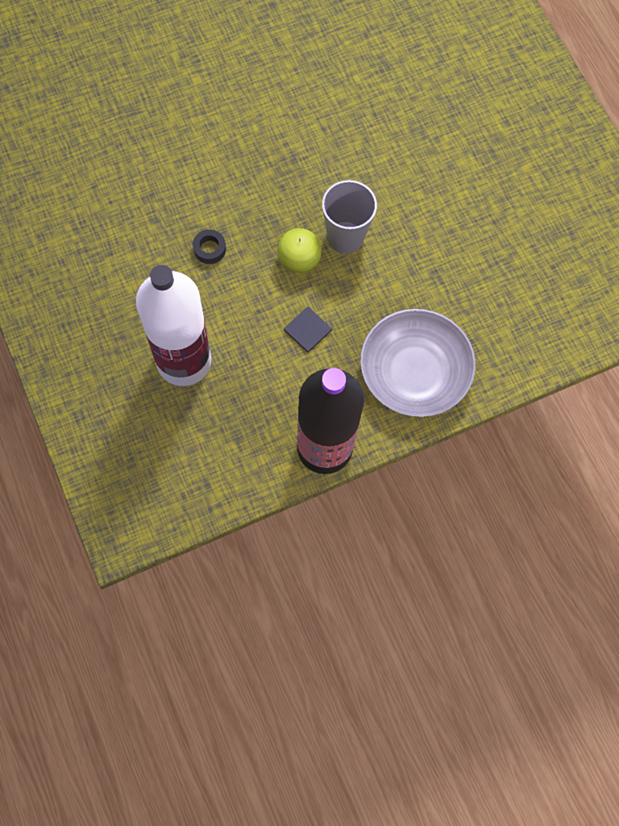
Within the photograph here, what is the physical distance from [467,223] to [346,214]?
0.207 metres

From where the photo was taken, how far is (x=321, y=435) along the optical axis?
54.38 inches

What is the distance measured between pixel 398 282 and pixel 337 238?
5.09 inches

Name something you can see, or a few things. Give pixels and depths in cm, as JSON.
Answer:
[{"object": "tile", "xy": [308, 329], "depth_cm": 163.6}]

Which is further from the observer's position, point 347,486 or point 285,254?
point 347,486

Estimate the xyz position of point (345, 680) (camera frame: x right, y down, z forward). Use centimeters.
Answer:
(8.0, 59.5, 225.8)

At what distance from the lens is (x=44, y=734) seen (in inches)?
86.95

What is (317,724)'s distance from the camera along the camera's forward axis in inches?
87.71

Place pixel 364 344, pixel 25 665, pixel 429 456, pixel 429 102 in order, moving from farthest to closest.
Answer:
pixel 429 456
pixel 25 665
pixel 429 102
pixel 364 344

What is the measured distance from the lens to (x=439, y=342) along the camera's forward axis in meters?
1.632

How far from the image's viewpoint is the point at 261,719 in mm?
2229

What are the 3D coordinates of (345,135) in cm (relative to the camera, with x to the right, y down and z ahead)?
(6.2, -48.1, 175.8)

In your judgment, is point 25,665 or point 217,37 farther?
point 25,665

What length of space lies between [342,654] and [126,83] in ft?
4.221

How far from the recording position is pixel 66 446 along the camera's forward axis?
61.99 inches

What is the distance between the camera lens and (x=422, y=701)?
2248mm

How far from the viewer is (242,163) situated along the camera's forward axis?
1736 mm

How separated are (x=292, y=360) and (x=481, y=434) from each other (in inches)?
36.89
